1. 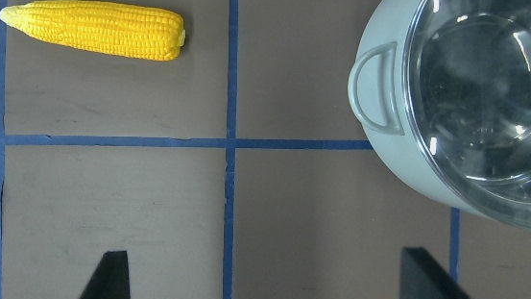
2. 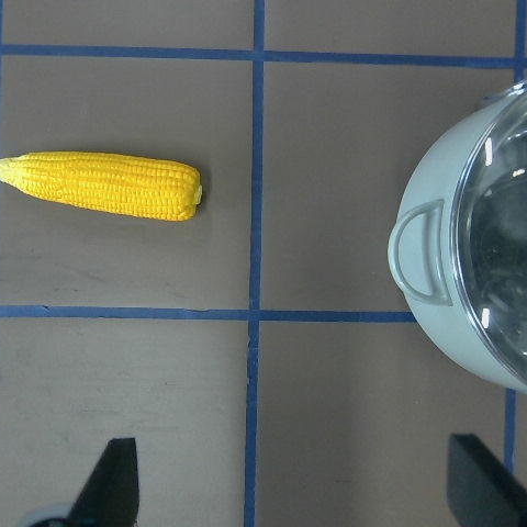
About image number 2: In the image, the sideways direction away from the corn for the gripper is right.
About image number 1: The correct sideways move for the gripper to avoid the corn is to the right.
